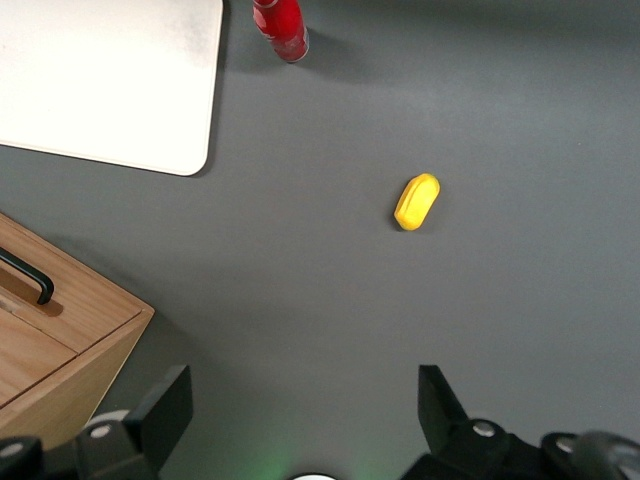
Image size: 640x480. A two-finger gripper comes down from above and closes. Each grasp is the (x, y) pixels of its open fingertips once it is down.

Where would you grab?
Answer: [[395, 190], [431, 210]]

